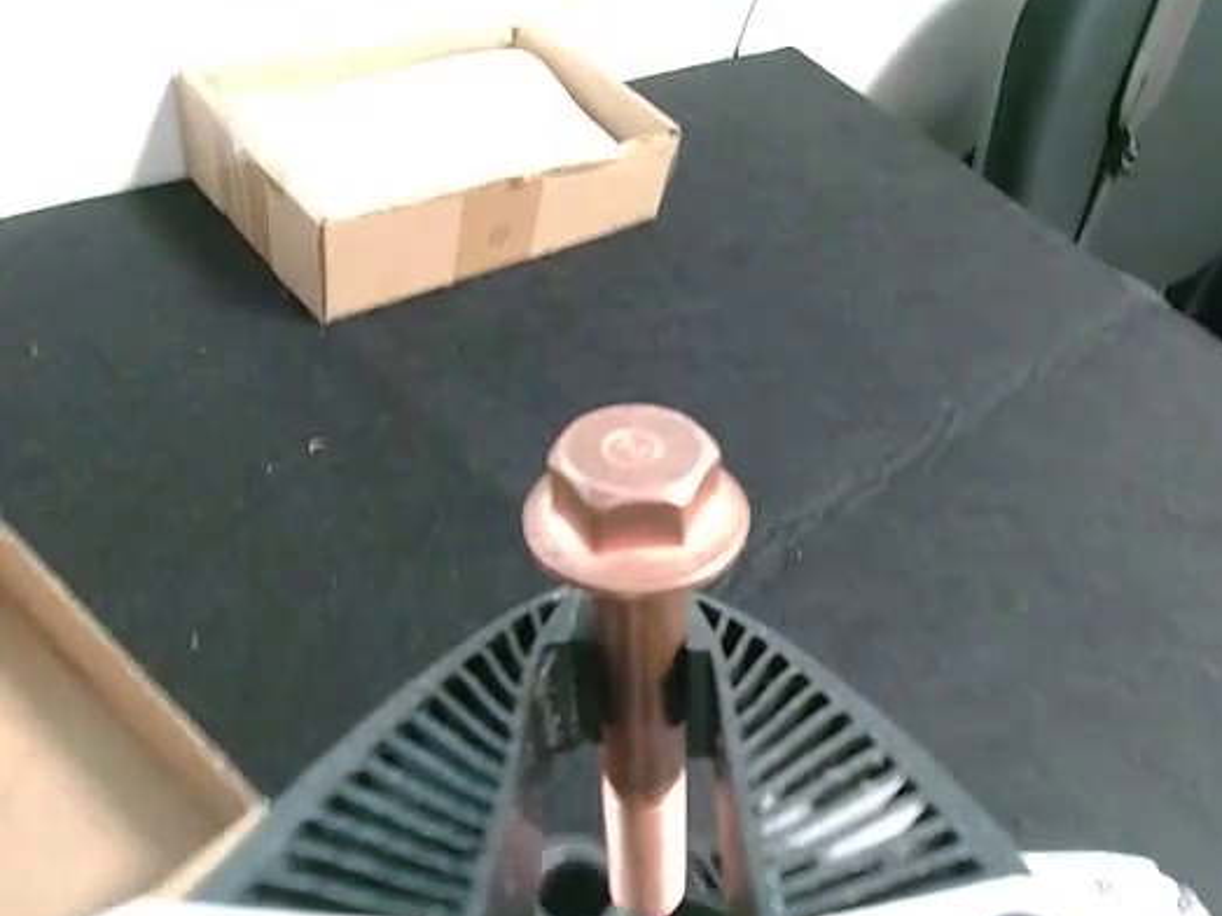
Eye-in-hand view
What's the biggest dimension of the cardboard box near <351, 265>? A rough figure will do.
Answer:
24 centimeters
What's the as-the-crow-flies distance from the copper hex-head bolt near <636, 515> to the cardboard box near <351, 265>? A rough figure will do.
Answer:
42 centimeters
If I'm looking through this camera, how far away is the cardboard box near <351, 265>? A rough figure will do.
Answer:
48 centimeters
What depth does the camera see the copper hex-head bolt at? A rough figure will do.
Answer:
10 centimeters
